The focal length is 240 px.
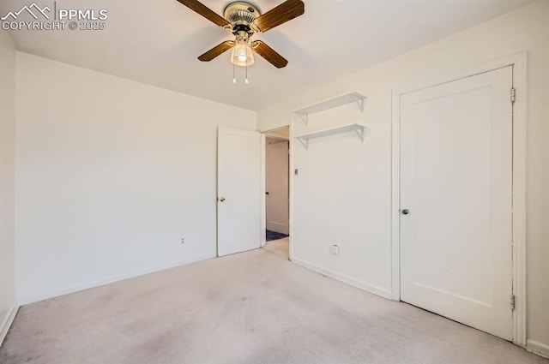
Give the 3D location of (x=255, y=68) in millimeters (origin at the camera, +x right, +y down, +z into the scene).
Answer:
(-221, -1308, 2729)

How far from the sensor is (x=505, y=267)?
1854mm

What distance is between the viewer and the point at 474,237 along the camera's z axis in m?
2.00

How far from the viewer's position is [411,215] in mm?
2375

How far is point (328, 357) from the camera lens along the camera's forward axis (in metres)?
1.66

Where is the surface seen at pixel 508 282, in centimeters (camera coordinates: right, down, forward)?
(180, 77, 184)

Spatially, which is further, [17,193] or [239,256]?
[239,256]

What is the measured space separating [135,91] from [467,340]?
4.27 m

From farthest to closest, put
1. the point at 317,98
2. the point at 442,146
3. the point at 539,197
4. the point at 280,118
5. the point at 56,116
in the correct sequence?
the point at 280,118 > the point at 317,98 > the point at 56,116 > the point at 442,146 > the point at 539,197

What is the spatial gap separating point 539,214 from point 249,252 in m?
3.49

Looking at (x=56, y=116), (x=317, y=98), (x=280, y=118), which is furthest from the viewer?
(x=280, y=118)

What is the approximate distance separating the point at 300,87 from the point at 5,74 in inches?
118

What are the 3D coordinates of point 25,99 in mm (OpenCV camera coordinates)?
(-2532, -837, 2418)

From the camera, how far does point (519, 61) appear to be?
1783mm

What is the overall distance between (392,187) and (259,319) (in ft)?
6.03

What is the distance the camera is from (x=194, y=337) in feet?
6.15

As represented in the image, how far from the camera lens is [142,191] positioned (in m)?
3.17

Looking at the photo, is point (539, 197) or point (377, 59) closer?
point (539, 197)

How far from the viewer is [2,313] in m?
1.90

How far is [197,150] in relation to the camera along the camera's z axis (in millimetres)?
3691

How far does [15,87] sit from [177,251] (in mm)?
2518

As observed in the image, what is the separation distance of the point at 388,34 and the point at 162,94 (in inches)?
112
